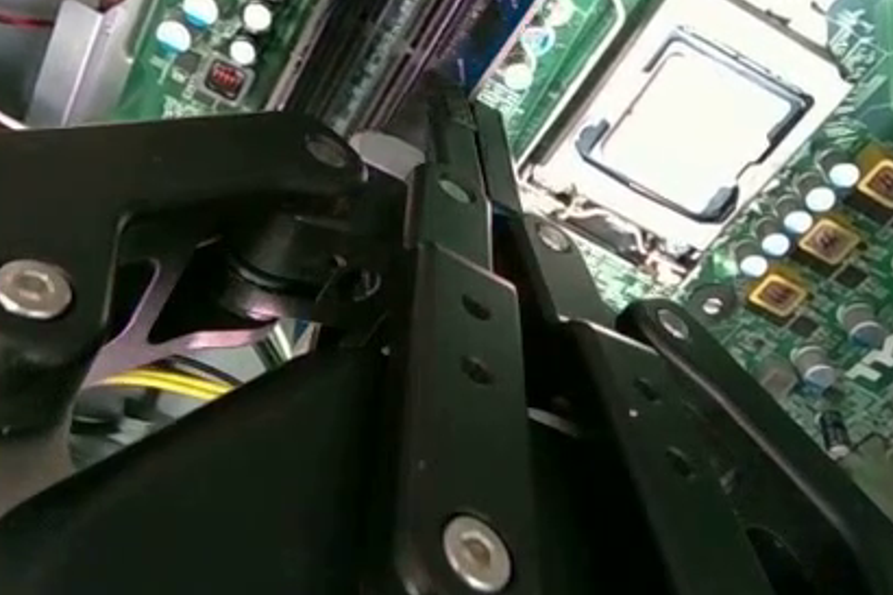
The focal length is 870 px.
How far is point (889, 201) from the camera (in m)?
0.196
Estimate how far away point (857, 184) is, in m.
0.194
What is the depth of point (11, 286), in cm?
7.2
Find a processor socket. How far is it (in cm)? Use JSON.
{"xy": [706, 94], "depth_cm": 18.6}
